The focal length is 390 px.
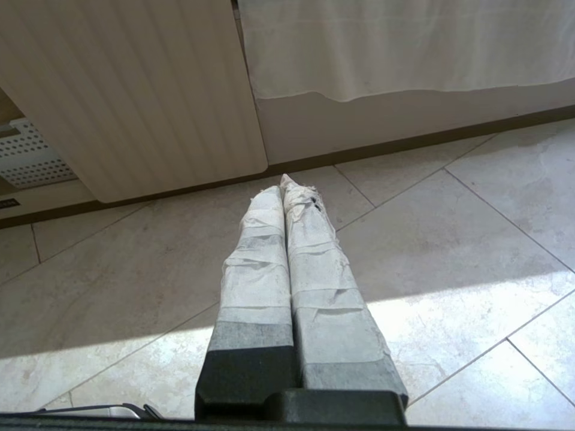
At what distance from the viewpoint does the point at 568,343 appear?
66.4 centimetres

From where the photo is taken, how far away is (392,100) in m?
0.780

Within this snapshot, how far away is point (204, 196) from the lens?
925 mm

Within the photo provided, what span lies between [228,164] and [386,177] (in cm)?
35.6

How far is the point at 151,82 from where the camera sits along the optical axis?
2.118ft

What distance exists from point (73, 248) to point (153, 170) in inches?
11.43

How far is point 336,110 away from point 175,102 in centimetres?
31.5

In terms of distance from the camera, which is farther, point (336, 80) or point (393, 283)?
point (393, 283)

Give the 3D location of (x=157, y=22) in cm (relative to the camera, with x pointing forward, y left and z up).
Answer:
(56.0, 19.5, 29.0)

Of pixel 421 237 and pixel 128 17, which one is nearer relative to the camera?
pixel 128 17

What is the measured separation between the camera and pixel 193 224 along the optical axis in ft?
2.898

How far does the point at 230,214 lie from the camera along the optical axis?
0.885 meters

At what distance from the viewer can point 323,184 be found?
0.907m

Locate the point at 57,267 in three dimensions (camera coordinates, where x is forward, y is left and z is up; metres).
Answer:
(0.859, 0.543, -0.123)

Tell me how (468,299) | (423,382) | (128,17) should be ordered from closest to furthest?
(128,17), (423,382), (468,299)

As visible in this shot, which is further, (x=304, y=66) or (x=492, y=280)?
(x=492, y=280)

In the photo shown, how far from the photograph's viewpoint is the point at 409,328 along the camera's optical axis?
701 mm

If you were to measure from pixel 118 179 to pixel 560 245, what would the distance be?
899 mm

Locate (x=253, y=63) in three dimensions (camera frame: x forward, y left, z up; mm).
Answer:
(660, 60, 262)

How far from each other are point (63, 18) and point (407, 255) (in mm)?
715

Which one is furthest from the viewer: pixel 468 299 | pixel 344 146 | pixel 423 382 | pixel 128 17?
pixel 344 146

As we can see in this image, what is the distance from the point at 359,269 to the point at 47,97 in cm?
65.7

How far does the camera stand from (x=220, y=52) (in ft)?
2.028
